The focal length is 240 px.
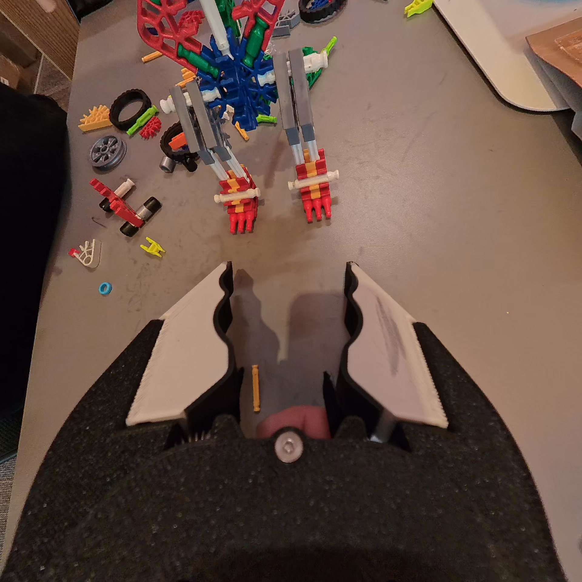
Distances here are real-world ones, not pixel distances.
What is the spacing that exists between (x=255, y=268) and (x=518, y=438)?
0.165 meters

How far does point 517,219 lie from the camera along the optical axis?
5.43 inches

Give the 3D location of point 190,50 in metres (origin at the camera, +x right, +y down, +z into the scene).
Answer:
(-0.044, -0.105, 0.107)

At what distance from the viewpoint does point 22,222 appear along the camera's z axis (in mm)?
204

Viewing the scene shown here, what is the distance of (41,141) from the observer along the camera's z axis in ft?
0.770

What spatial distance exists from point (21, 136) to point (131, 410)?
0.303 m

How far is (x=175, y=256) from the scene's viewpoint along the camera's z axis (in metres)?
0.188

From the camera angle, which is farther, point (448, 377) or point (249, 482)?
point (448, 377)

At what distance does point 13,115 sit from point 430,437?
14.91 inches

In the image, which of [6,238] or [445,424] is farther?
[6,238]

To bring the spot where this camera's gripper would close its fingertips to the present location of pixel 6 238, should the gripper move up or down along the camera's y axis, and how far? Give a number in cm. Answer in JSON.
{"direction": "up", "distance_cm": 2.7}

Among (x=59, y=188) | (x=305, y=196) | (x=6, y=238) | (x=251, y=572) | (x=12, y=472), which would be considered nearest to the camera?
(x=251, y=572)

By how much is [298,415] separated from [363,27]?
30.2 cm

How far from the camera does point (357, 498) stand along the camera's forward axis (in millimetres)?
44

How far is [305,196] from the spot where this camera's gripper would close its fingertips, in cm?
5.0

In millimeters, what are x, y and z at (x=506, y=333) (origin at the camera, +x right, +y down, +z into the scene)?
(111, 22, 125)

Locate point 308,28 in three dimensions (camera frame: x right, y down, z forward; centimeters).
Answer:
(1.6, -23.5, 21.8)

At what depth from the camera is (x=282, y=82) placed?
0.114m

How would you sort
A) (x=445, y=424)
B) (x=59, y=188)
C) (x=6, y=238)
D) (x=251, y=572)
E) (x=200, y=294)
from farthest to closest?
(x=59, y=188), (x=6, y=238), (x=200, y=294), (x=445, y=424), (x=251, y=572)

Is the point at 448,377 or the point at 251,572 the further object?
the point at 448,377

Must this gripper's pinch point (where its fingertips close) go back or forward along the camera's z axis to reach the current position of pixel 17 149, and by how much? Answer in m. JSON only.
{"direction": "forward", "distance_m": 0.057}

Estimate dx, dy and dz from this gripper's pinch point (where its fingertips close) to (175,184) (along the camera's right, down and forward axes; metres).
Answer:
(-0.099, -0.076, 0.055)

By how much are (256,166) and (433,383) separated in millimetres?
187

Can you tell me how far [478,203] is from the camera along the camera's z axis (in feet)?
0.477

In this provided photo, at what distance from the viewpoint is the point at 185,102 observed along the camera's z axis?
0.406 feet

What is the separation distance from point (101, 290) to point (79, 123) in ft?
0.683

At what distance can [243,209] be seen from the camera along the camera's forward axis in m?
0.172
